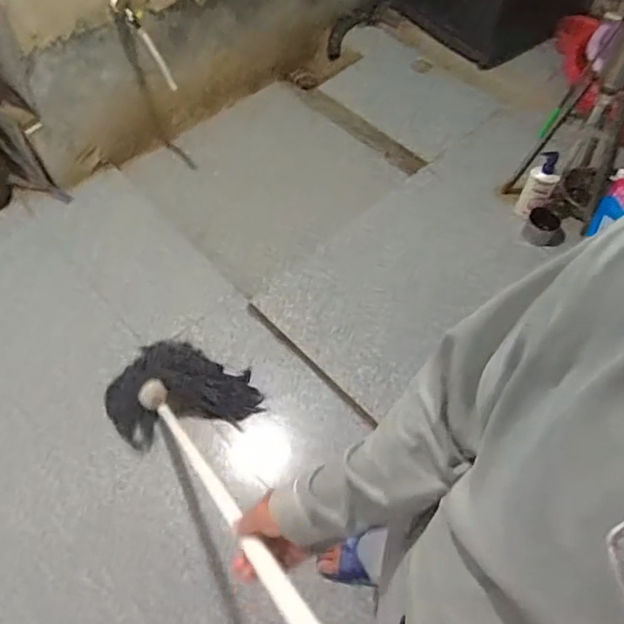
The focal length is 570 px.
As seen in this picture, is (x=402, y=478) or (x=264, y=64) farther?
(x=264, y=64)

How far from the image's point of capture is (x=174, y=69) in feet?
6.54

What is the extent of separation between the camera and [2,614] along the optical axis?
1333 millimetres

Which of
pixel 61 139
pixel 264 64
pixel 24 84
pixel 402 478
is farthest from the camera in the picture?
pixel 264 64

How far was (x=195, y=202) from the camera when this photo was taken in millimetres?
2097

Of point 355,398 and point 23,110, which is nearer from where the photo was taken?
point 355,398

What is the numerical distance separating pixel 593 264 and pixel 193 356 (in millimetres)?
1414

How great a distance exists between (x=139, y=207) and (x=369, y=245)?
2.743 feet

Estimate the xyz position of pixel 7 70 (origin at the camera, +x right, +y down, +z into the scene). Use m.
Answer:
(-0.871, -0.692, 1.618)

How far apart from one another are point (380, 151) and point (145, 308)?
1048 mm

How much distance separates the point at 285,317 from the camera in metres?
1.69

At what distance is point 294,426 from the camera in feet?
5.10

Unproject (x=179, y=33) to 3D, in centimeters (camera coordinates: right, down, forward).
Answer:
(-43.5, -91.8, 186.5)

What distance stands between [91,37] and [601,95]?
1489 mm

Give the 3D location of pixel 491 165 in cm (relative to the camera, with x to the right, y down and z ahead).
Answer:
(63.7, -52.2, 201.1)

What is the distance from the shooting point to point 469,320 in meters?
0.47

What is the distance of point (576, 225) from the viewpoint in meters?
1.81

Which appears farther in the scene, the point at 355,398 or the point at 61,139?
the point at 61,139

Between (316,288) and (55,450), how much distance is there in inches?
34.19

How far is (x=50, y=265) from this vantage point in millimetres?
1849

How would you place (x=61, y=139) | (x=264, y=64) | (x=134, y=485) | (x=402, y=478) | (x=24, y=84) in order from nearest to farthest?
(x=402, y=478)
(x=134, y=485)
(x=24, y=84)
(x=61, y=139)
(x=264, y=64)

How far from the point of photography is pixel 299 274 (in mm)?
1780

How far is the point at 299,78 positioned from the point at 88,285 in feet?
4.21
